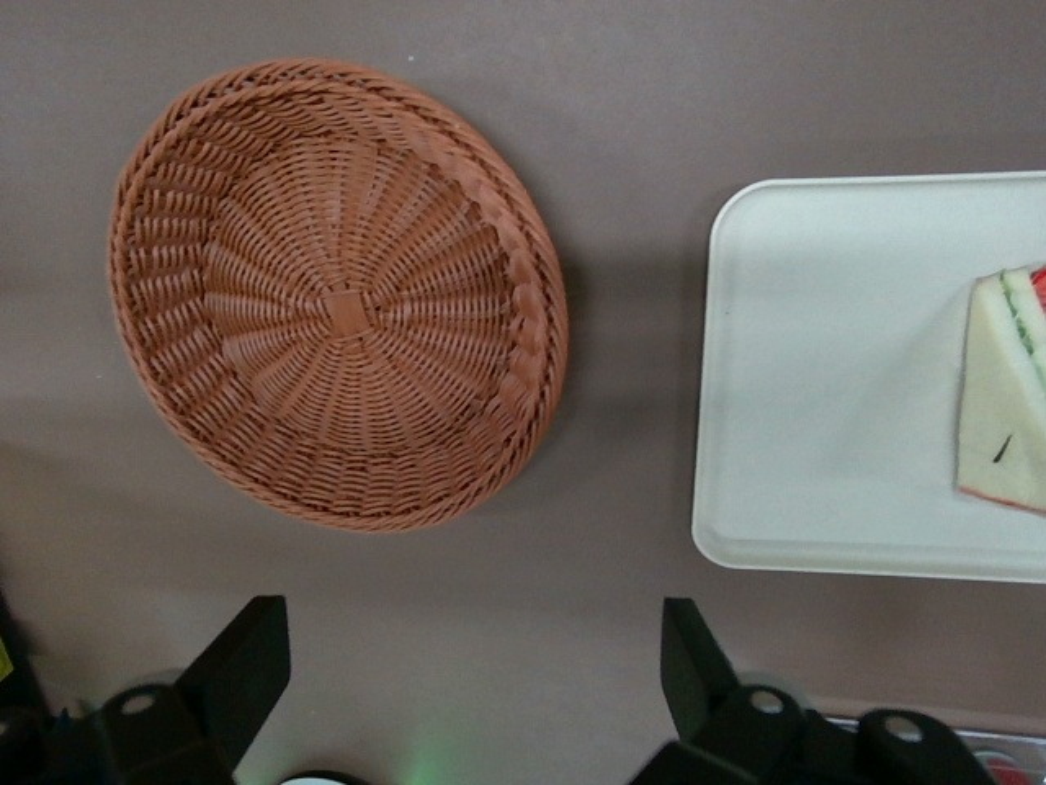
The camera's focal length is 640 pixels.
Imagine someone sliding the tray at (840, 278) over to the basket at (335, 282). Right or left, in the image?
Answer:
Left.
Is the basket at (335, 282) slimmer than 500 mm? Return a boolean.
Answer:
True
